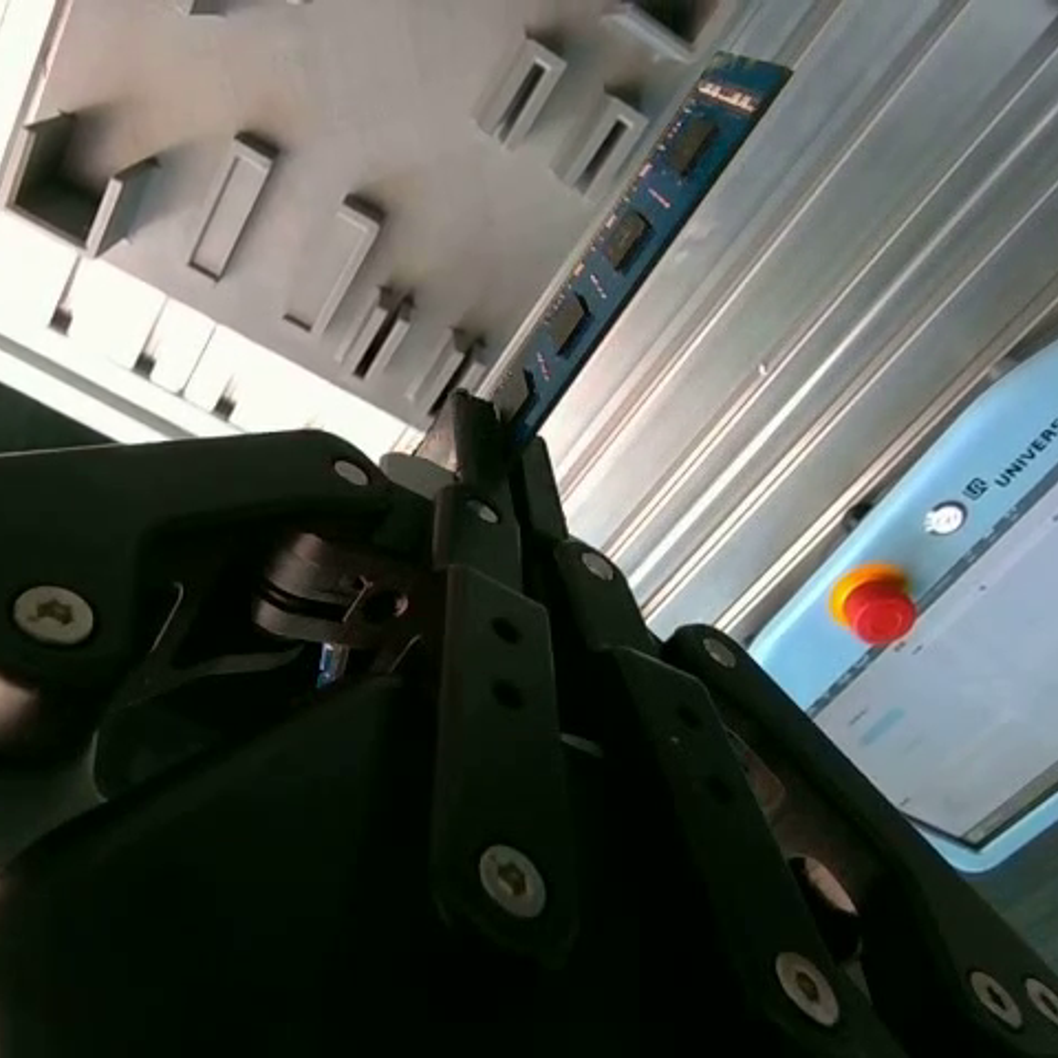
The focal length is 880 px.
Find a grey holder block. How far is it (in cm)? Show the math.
Pixel: (523, 87)
Opposite edges: (491, 135), (548, 51)
Apparent size = √((548 − 491)² + (135 − 51)²) = 102 px
True size ≈ 3.7 cm
Distance = focal length × true size / apparent size = 880 × 3.7 / 102 = 31.9 cm
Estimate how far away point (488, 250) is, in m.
0.359
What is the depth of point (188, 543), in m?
0.097
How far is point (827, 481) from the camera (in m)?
0.417
